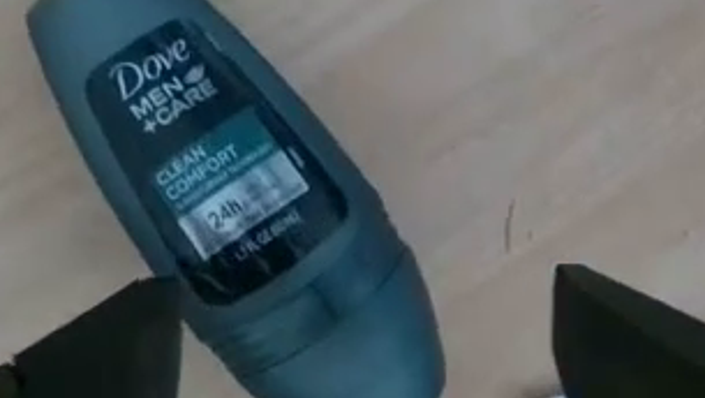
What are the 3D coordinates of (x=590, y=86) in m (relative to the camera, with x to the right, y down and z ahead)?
(0.061, -0.029, 0.198)

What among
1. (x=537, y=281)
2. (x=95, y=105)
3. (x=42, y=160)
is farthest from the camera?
(x=537, y=281)

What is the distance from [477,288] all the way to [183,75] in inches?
3.92

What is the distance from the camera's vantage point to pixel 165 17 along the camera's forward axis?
137 millimetres

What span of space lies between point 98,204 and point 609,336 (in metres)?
0.112

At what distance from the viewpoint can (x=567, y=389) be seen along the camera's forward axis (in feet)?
0.343

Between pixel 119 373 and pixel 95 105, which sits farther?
pixel 95 105

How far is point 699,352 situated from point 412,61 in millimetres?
113

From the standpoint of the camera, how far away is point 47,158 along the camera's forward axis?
0.513ft

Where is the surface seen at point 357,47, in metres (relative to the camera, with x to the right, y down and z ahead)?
(0.001, -0.036, 0.175)

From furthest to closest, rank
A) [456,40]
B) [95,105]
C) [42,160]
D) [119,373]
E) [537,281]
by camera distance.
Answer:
1. [537,281]
2. [456,40]
3. [42,160]
4. [95,105]
5. [119,373]

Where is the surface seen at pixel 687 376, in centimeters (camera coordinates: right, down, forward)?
(3.3, 1.7, 7.8)

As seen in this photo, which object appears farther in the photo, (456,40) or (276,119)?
(456,40)

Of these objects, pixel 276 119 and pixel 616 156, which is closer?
pixel 276 119

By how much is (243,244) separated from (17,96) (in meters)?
0.061

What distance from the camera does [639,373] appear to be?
0.087 metres

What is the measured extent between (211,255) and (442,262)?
7.6 cm

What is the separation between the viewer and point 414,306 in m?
0.151

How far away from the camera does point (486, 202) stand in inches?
7.63

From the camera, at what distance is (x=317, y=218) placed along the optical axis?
0.139 meters

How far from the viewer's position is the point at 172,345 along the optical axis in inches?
3.84

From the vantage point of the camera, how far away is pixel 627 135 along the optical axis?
0.669 feet
